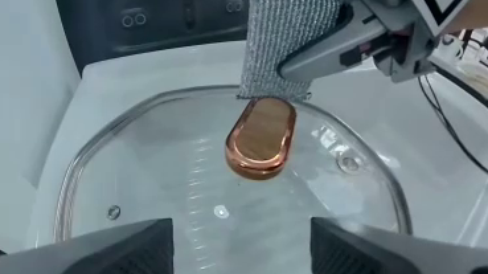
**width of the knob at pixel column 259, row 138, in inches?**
1.5 inches

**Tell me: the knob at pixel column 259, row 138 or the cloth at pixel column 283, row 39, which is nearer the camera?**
the knob

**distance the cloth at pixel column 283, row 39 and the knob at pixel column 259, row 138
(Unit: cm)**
10.8 centimeters

